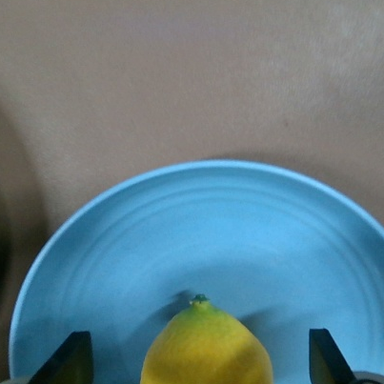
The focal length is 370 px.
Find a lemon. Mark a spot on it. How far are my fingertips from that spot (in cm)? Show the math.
Where the fingertips would meet: pixel (201, 334), depth ≈ 16.4 cm
Lemon: pixel (204, 370), depth ≈ 14.1 cm
Ahead = object depth − fingertip depth = 14.1 − 16.4 = -2.3 cm
Right of the fingertips ≈ 0.2 cm
Down from the fingertips ≈ 0.6 cm
Distance = √(ahead² + right² + down²) = √((-2.3)² + 0.2² + 0.6²) = 2.4 cm
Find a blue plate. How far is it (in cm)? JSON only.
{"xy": [224, 228], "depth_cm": 17.4}
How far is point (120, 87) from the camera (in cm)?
17.5
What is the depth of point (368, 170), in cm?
18.1
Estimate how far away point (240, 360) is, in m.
0.146
